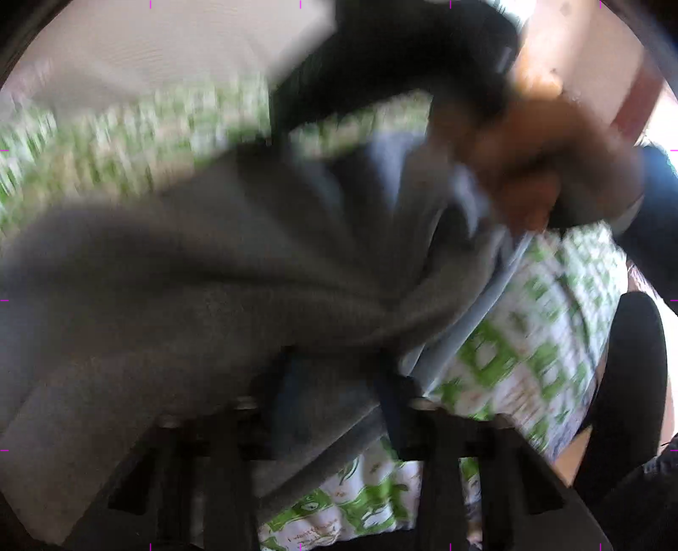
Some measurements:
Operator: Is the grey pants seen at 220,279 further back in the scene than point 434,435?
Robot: Yep.
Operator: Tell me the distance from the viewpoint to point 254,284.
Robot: 10.8 centimeters.
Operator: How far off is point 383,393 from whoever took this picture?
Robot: 8.8 centimeters.
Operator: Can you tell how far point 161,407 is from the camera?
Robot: 8.3 centimeters.
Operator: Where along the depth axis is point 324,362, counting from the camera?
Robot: 10.8 centimeters.
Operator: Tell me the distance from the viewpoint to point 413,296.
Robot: 11.5 centimeters.
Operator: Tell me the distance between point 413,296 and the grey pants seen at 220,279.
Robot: 8.7 centimeters.
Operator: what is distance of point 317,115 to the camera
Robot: 8.9 centimeters.
